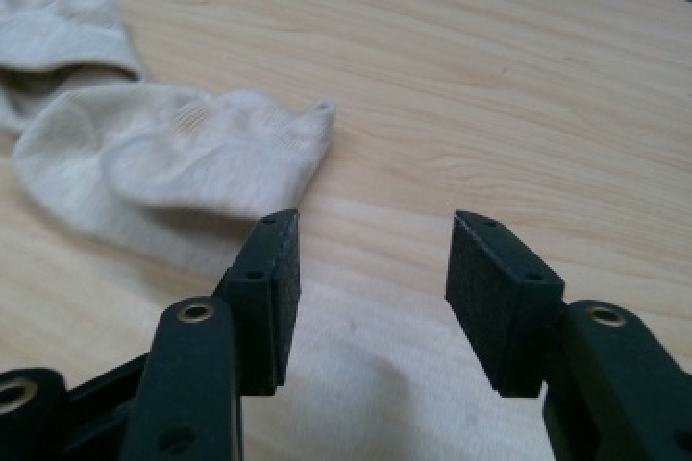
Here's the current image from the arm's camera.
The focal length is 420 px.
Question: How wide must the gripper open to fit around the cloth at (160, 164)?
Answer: Roughly 0.099 m.

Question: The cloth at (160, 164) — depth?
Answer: Estimated at 0.131 m.

